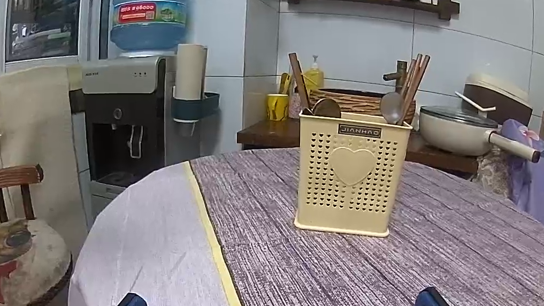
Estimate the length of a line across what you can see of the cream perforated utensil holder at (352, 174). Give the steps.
True size ≈ 13.0 cm
Edges: (300, 168), (400, 178)
Size in the image = √((400 − 300)² + (178 − 168)²) = 100 px
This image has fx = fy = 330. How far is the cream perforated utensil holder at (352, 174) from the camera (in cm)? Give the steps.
Depth = focal length × true size ÷ size in the image = 330 × 13.0 ÷ 100 = 42.9 cm
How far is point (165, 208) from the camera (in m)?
0.475
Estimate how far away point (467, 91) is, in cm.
110.4
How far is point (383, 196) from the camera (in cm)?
41.6
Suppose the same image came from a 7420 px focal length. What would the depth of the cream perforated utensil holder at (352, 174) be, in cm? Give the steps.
Depth = focal length × true size ÷ size in the image = 7420 × 13.0 ÷ 100 = 964.6 cm
